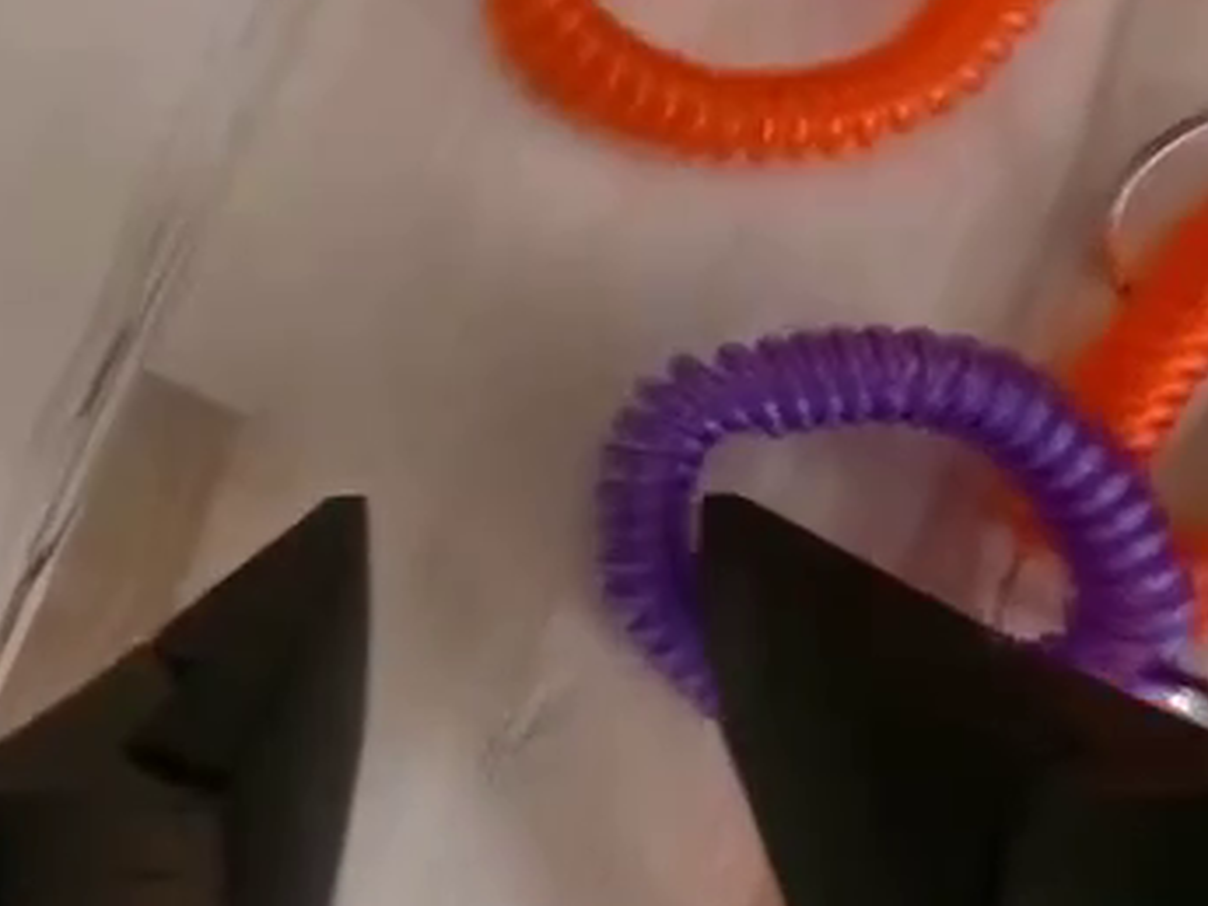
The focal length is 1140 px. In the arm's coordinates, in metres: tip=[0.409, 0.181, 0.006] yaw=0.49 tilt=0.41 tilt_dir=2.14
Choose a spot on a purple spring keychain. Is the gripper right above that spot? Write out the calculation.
Purple spring keychain: pixel (793, 383)
Going straight down, the gripper lands at: (547, 523)
Error right in the image ≈ 0.023 m
Error up in the image ≈ 0.015 m
Image right, in the arm's axes = (cos(yaw), sin(yaw)) = (cos(0.49), sin(0.49)) = (0.882, 0.471)
Image up, in the arm's axes = (-sin(yaw), cos(yaw)) = (-0.471, 0.882)
Move = error right × image right + error up × image up = 0.023 × (0.882, 0.471) + 0.015 × (-0.471, 0.882) = (0.013, 0.024) m
New position = tip + move = (0.409, 0.181) + (0.013, 0.024) = (0.422, 0.205) m
Length of the move = √(0.013² + 0.024²) = 0.027 m
Lined up (within 0.02 m)? 0.027 ≥ 0.02, so no
